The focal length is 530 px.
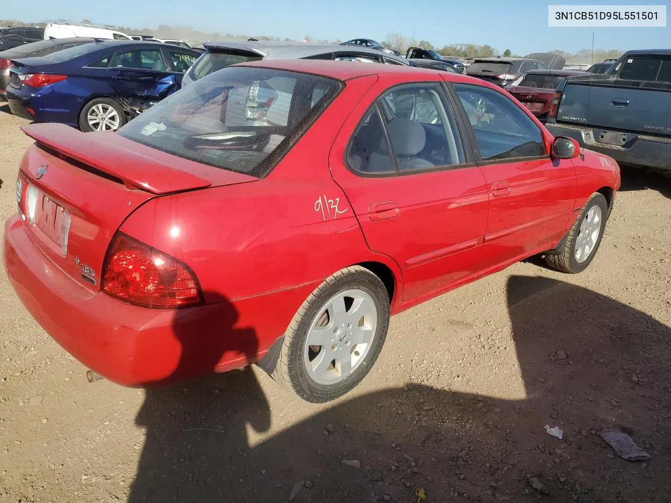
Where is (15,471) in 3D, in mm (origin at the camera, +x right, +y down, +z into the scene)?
(-1335, 919, 2207)

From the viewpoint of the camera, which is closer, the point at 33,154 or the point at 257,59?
the point at 33,154

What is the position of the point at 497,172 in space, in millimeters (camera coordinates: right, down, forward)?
(1002, -489, 3273)

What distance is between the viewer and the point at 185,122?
111 inches

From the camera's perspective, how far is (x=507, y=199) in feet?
10.9

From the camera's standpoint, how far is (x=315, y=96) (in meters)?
2.65

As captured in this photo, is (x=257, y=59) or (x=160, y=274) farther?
(x=257, y=59)

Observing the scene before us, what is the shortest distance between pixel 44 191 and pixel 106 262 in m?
0.64

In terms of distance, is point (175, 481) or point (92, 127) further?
point (92, 127)

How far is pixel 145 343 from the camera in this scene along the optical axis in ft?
6.56

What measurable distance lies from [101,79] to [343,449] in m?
7.87

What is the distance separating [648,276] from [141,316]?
4.32 metres

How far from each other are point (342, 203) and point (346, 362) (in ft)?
2.94

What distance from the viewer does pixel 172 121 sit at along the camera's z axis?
112 inches

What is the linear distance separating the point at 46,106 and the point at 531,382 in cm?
784

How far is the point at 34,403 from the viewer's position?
102 inches

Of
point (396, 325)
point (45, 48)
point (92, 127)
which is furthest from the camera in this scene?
point (45, 48)

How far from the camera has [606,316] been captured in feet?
12.7

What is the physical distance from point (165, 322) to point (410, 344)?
179cm

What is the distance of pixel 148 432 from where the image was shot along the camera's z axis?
2475 mm

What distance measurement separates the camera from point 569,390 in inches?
118

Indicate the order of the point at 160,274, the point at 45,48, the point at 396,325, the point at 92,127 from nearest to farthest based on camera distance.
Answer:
the point at 160,274 < the point at 396,325 < the point at 92,127 < the point at 45,48

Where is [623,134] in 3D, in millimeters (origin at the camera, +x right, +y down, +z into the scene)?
(3536, -1434, 6496)
